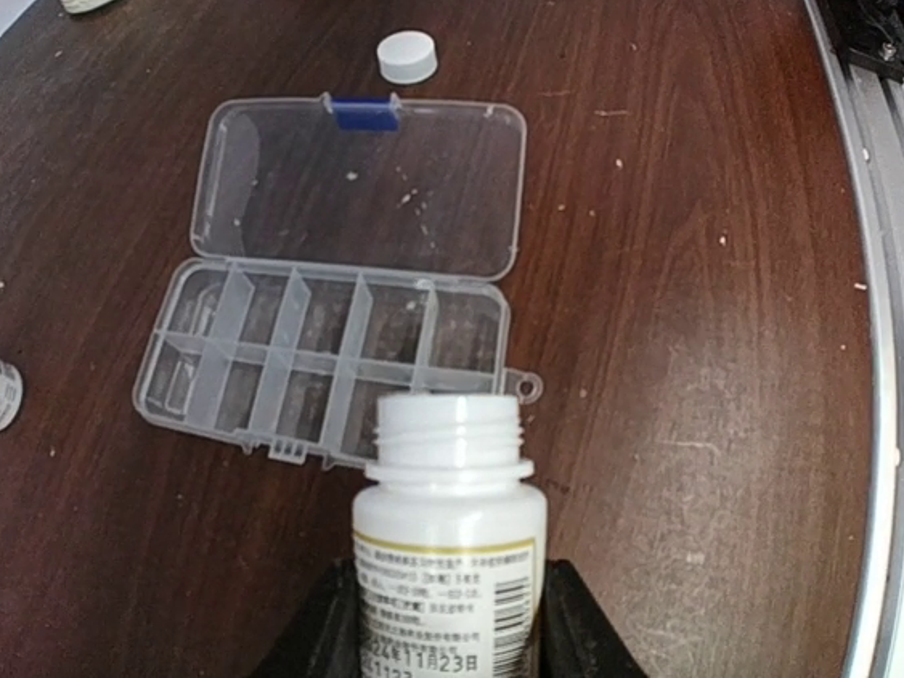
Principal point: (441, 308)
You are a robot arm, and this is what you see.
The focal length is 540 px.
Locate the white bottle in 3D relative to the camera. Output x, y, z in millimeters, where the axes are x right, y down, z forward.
(1, 34, 73)

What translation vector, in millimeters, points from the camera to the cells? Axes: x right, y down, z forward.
(-36, 17, 180)

